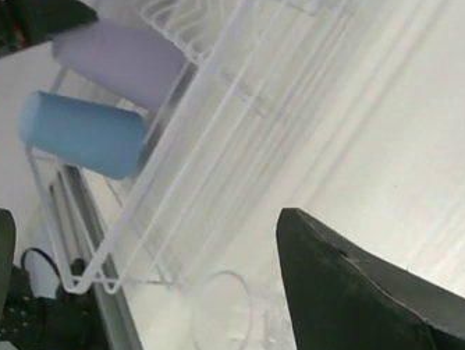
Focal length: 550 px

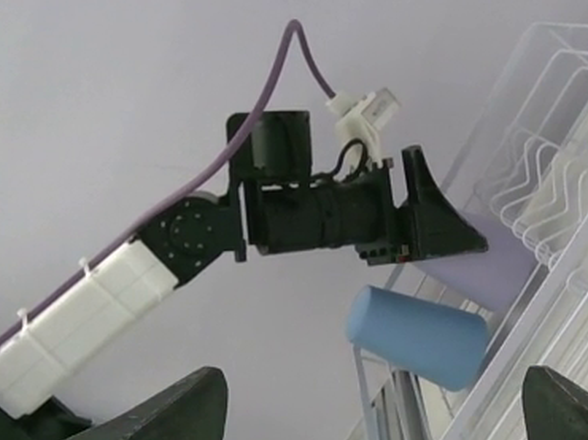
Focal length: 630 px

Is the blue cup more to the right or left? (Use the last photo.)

Right.

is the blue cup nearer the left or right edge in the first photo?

Left.

